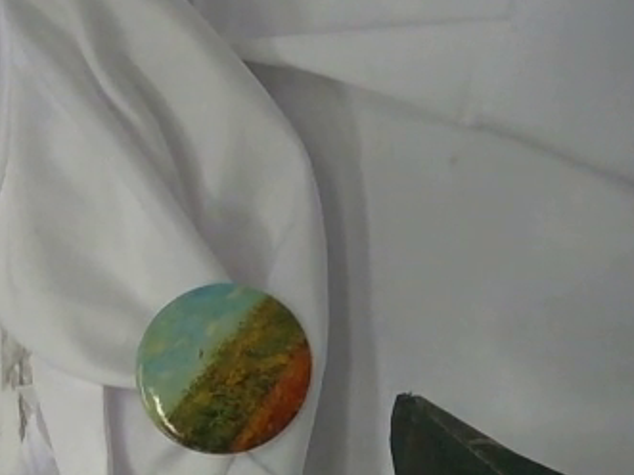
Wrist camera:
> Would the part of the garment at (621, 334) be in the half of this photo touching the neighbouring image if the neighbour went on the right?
yes
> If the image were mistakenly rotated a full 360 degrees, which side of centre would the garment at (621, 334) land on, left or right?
right
